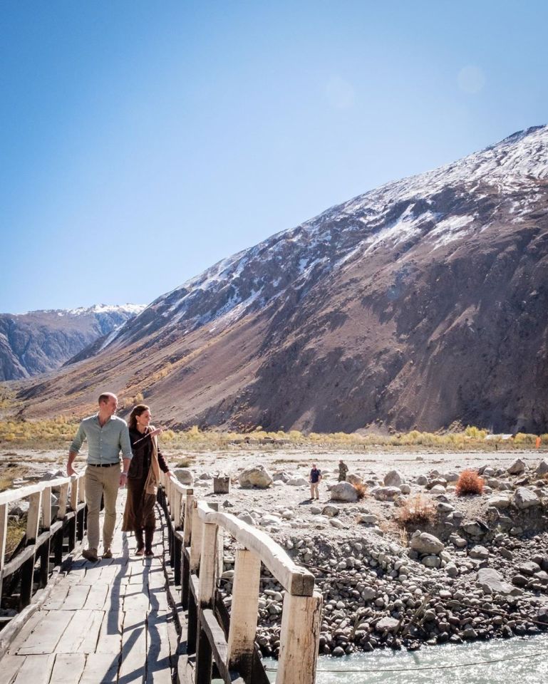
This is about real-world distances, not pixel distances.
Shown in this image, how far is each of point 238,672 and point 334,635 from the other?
6.37m

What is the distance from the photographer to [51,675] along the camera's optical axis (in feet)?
11.5

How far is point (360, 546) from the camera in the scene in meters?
10.2

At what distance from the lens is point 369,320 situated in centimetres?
6144

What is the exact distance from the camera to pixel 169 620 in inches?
184

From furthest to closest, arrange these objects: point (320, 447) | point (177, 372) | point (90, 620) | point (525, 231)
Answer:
1. point (177, 372)
2. point (525, 231)
3. point (320, 447)
4. point (90, 620)

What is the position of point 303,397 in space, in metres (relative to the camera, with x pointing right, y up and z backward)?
(3.19, -5.96, -57.34)

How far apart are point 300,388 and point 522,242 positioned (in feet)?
96.3

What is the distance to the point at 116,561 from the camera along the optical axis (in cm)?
685

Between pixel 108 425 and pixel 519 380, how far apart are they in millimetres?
49110

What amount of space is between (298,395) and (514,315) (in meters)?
23.4

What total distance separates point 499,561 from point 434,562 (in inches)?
58.2

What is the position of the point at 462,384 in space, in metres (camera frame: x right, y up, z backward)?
(17.84, -4.02, -51.06)

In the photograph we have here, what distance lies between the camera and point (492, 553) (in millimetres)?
10953

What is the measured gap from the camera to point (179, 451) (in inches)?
1384

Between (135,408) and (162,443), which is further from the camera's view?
(162,443)

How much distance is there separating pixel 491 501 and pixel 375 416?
3920cm

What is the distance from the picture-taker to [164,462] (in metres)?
7.67

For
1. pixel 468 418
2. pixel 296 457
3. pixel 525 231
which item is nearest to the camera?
pixel 296 457

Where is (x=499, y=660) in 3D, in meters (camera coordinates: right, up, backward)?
(3.24, -4.56, -7.72)

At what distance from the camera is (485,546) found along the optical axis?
11312mm

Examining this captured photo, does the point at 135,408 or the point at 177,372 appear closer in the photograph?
the point at 135,408

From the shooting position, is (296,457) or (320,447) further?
(320,447)
